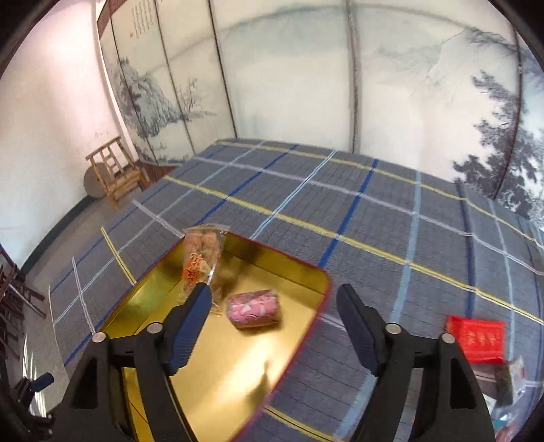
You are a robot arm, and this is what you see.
Camera-wise, the spot at (272, 347) or the spot at (368, 75), which is closer?
Between the spot at (272, 347) and the spot at (368, 75), the one that comes first in depth is the spot at (272, 347).

Camera-wise, the spot at (398, 119) or the spot at (157, 163), which is closer?
Between the spot at (398, 119) and the spot at (157, 163), the one that comes first in depth is the spot at (398, 119).

Camera-wise, the spot at (429, 217) or the spot at (122, 145), which is closer?
Between the spot at (429, 217) and the spot at (122, 145), the one that comes first in depth is the spot at (429, 217).

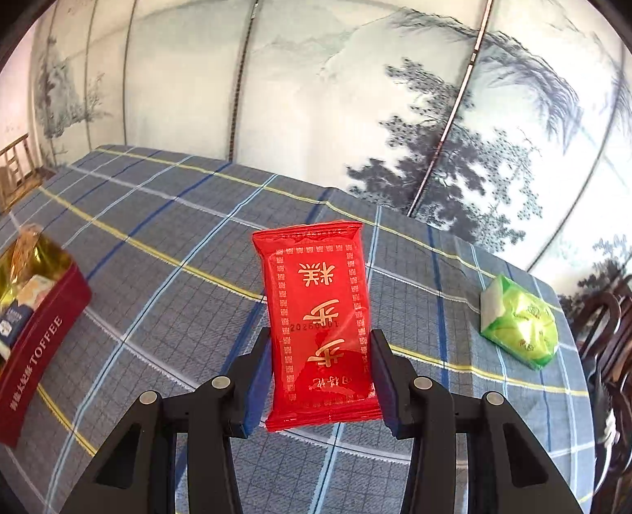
Camera-wise, the spot at (401, 242) or the spot at (321, 162), which is closer?
Between the spot at (401, 242) and the spot at (321, 162), the one that comes first in depth is the spot at (401, 242).

Camera-wise, the spot at (329, 439) or the spot at (269, 361), which is closer?
Between the spot at (329, 439) and the spot at (269, 361), the one that comes first in depth is the spot at (269, 361).

Camera-wise, the spot at (391, 334) or the spot at (414, 401), which is closer?
Between the spot at (391, 334) and the spot at (414, 401), the one that comes first in depth is the spot at (414, 401).

